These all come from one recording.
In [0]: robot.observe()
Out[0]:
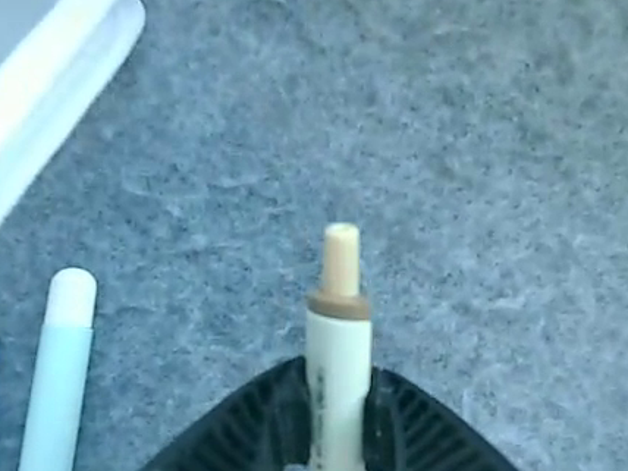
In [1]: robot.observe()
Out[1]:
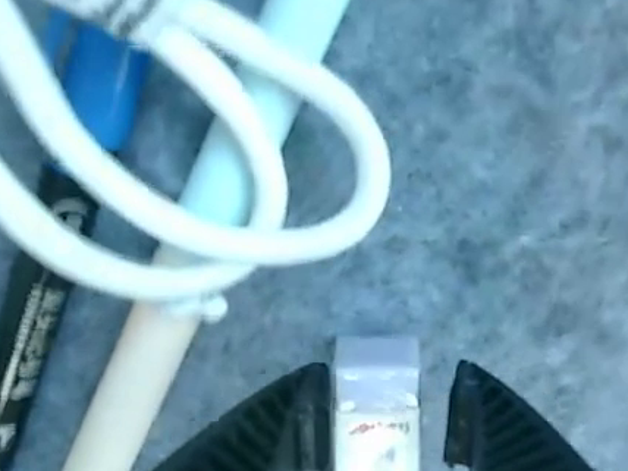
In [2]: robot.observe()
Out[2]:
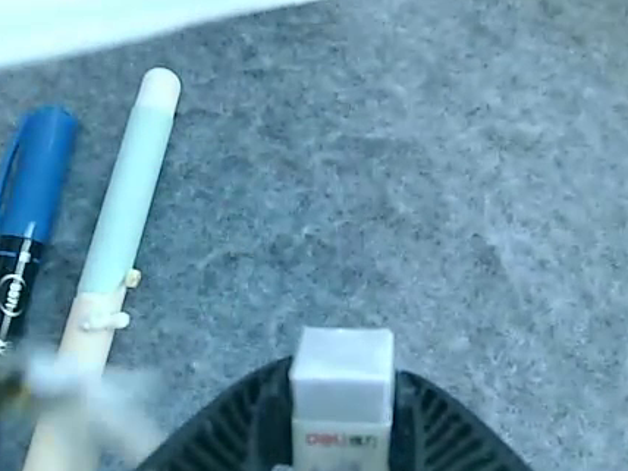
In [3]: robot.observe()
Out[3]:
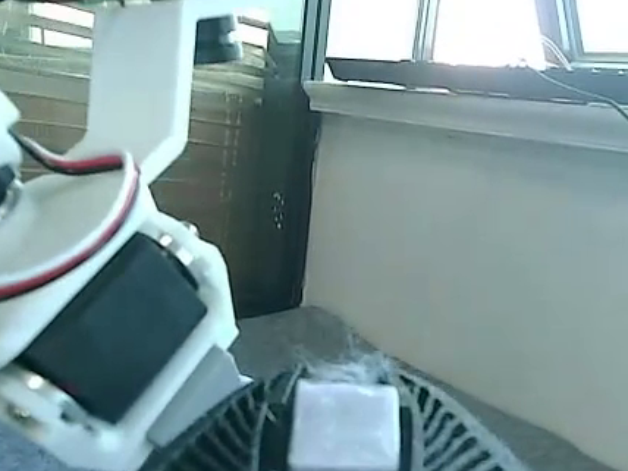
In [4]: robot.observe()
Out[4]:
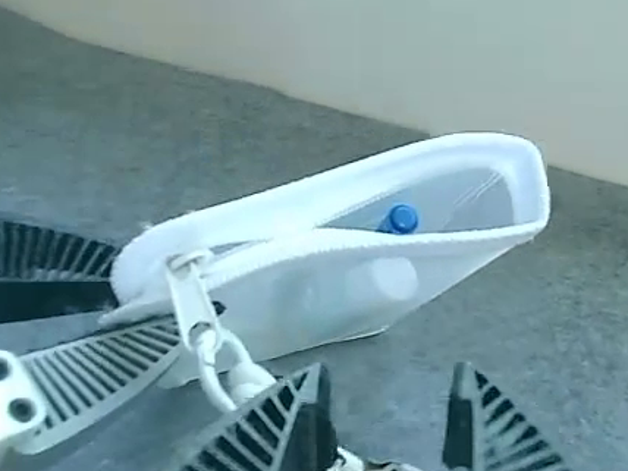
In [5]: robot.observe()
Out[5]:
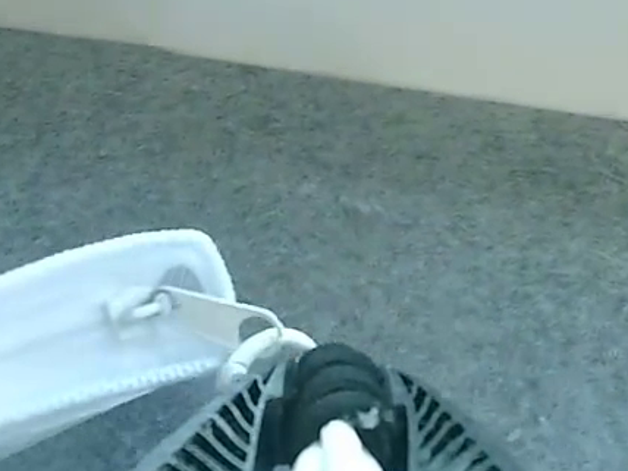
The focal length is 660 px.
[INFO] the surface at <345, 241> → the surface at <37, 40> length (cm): 32.3
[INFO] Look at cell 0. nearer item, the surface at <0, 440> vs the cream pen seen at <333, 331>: cream pen seen at <333, 331>
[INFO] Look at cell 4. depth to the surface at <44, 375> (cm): 17.5
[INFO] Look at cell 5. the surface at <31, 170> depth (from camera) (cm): 42.4
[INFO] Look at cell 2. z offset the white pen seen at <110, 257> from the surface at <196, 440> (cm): 8.5
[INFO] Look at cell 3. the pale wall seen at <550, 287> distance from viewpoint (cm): 53.3
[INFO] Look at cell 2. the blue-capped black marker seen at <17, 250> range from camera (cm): 18.8
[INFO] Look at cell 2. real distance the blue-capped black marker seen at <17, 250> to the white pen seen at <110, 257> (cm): 2.5
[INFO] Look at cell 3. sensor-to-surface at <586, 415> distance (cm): 51.8
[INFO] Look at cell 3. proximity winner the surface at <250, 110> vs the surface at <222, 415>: surface at <222, 415>
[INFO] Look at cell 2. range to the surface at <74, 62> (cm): 21.7
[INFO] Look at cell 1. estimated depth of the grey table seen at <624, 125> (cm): 11.4
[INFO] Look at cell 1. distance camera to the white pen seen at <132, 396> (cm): 12.7
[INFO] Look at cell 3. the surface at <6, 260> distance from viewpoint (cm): 12.6
